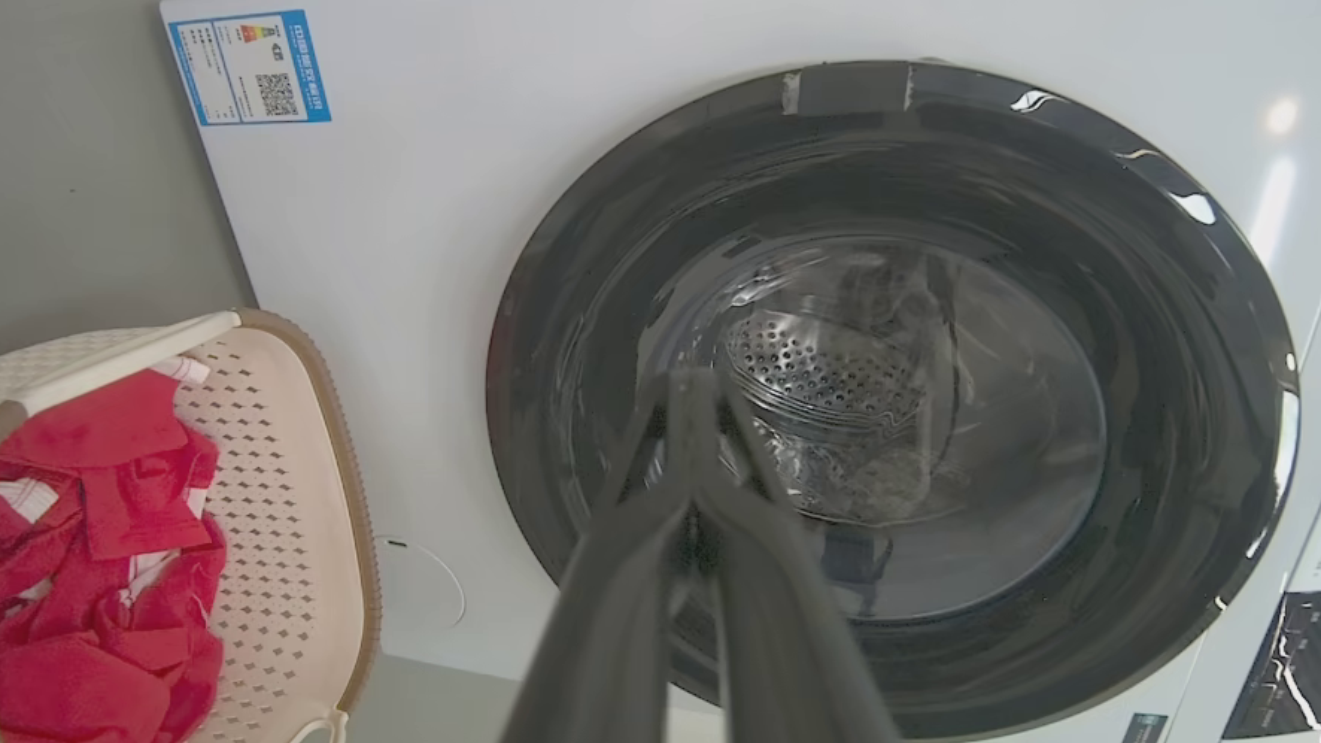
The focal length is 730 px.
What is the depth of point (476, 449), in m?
0.589
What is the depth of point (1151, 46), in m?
0.373
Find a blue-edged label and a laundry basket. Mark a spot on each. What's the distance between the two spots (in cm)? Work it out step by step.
Blue-edged label: pixel (248, 55), depth ≈ 49.5 cm
Laundry basket: pixel (275, 500), depth ≈ 52.0 cm
Gap across the image ≈ 31.1 cm
Depth gap = 52.0 - 49.5 = 2.5 cm
Straight-line distance = √(gap across the image² + depth gap²) = √(31.1² + 2.5²) = 31.2 cm
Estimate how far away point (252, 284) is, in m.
0.575
